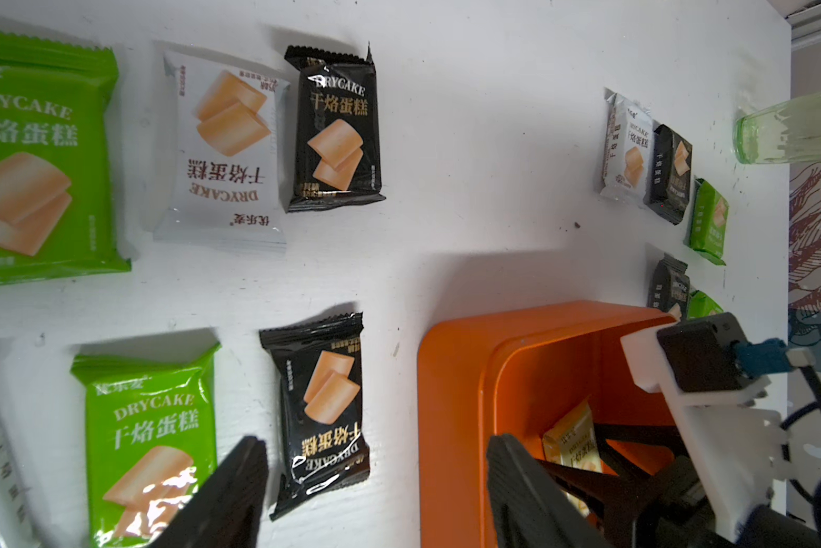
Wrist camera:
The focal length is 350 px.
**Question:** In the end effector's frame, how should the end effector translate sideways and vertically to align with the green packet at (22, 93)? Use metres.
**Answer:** 0.12 metres left; 0.08 metres up

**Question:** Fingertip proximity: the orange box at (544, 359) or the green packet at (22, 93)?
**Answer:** The green packet

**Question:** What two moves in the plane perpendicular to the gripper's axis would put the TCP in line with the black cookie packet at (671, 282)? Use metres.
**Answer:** 0.27 metres right; 0.09 metres down

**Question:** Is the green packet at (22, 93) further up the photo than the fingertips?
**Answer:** Yes

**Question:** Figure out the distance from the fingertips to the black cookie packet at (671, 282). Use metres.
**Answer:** ~0.36 metres

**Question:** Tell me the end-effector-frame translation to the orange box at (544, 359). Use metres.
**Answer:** 0.12 metres right; 0.10 metres down; 0.14 metres forward

